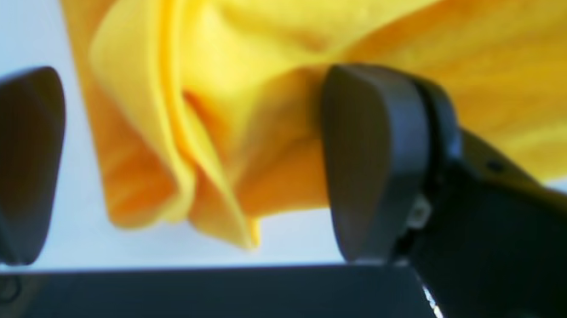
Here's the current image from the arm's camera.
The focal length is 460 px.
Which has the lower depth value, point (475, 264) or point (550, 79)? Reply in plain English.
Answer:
Pretty sure it's point (475, 264).
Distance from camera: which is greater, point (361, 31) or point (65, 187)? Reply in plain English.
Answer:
Point (65, 187) is the farther one.
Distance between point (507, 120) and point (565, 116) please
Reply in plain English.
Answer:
Close to 1.2 cm.
